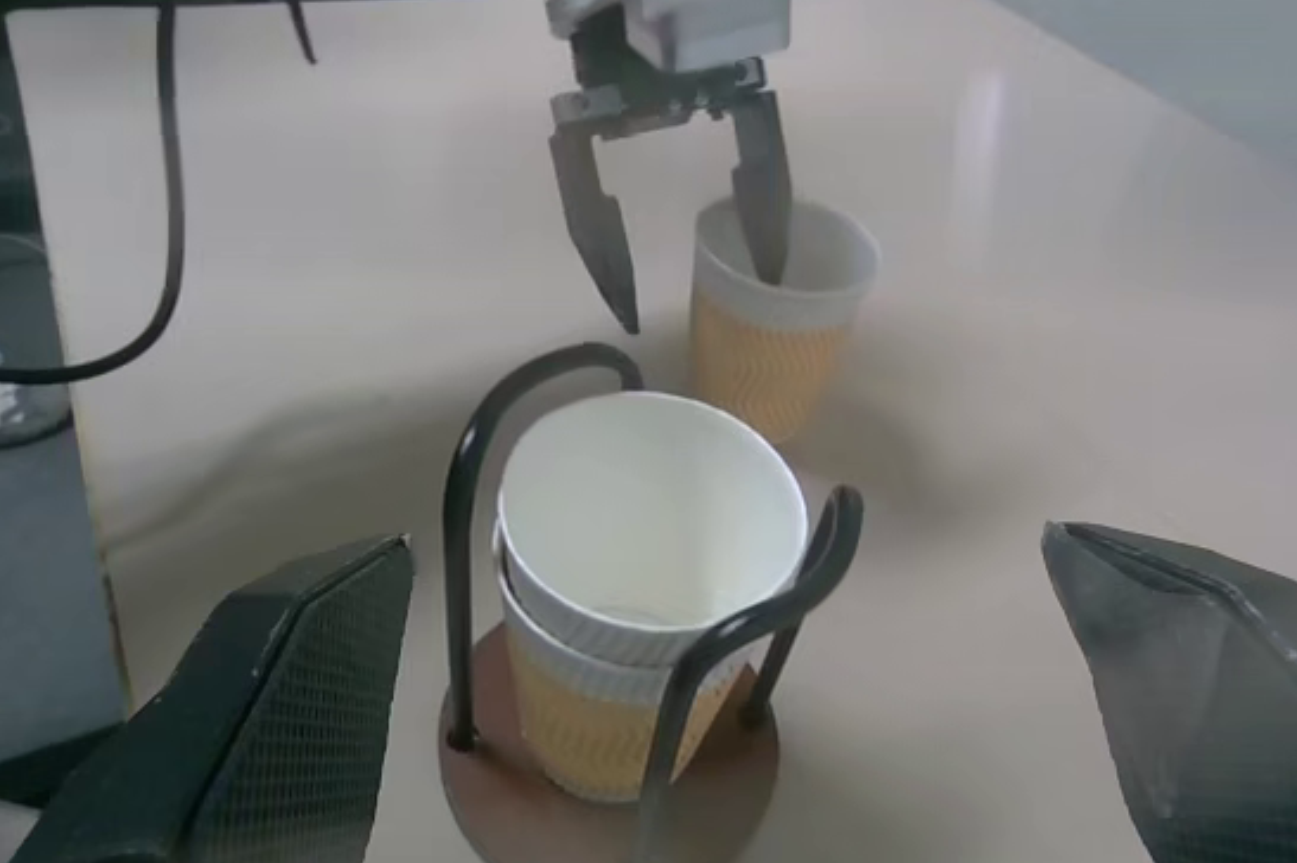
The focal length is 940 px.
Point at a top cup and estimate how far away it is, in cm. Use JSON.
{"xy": [650, 513], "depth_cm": 23.7}
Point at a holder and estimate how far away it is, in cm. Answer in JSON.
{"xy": [589, 857], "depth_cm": 26.0}
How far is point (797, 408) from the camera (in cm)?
38.6
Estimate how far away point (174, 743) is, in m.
0.06
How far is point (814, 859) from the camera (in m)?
0.27
